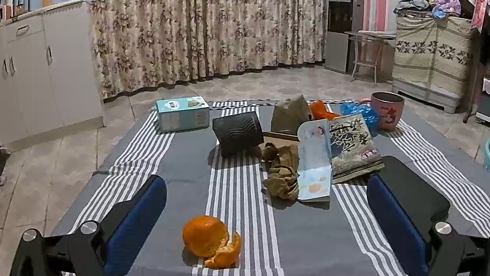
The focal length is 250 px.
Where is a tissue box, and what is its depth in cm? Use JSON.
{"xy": [182, 114], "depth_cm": 47.6}
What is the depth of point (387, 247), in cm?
21.8
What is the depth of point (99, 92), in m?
1.653
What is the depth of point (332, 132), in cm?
39.9
